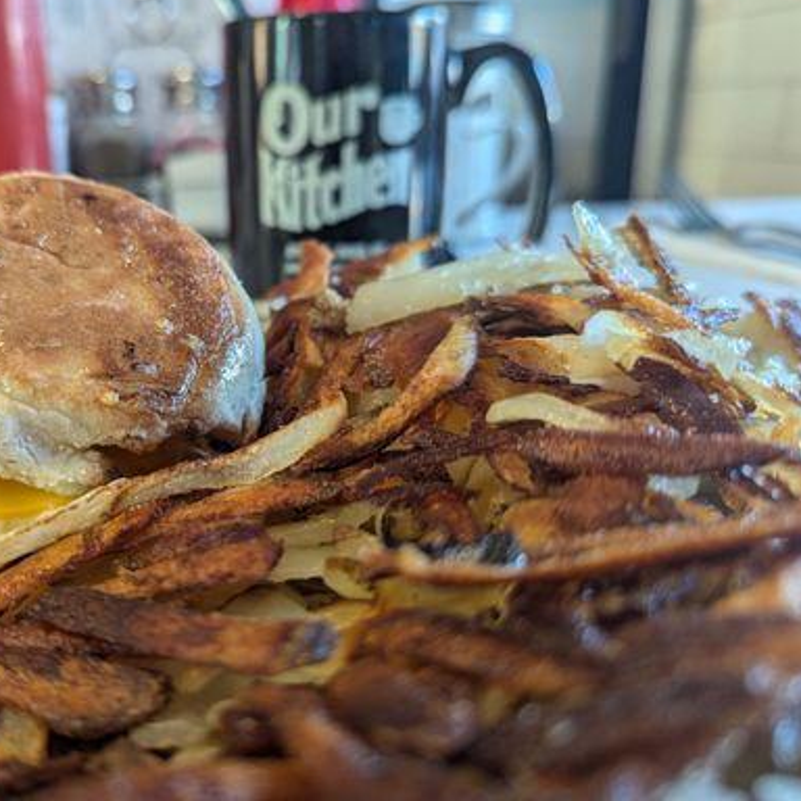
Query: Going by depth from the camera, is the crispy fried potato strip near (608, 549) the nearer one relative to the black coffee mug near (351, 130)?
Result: Yes
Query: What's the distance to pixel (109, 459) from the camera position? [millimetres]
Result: 330
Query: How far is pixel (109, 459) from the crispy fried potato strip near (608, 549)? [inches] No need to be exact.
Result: 5
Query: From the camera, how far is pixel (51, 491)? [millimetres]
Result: 326
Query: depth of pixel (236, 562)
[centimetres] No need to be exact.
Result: 29
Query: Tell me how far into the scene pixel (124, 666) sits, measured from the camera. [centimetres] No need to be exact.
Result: 28
